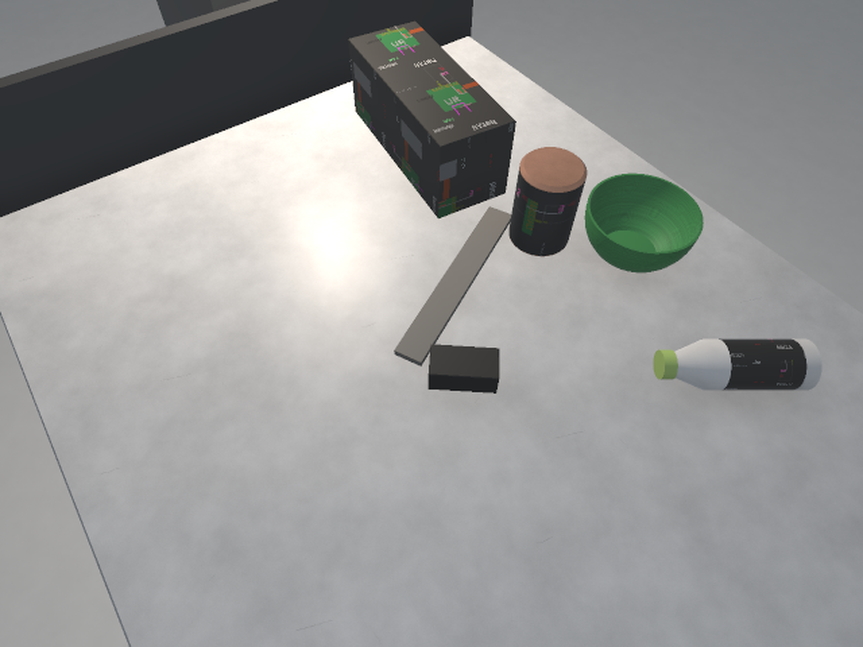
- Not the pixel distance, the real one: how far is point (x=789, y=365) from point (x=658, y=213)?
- 24 cm
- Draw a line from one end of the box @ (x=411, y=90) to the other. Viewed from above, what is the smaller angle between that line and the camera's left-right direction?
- 61°
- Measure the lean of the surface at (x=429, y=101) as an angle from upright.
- 90°
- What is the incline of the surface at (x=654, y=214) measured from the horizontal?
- 57°
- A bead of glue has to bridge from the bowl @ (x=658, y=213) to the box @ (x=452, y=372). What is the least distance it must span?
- 17 cm
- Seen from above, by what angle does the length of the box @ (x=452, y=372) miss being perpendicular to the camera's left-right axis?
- 87°
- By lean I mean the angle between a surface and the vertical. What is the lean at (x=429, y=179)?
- 0°
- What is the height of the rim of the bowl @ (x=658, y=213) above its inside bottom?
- 6 cm
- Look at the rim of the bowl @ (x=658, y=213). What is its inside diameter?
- 12 cm
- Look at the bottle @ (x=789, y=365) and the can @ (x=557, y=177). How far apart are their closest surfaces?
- 17 cm
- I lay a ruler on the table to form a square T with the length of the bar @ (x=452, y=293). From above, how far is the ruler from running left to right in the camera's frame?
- 26°
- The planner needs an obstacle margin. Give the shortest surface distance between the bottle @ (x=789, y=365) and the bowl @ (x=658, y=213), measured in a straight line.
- 9 cm
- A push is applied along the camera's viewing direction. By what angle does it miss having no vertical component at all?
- 54°
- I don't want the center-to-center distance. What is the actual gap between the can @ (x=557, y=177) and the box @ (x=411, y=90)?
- 5 cm
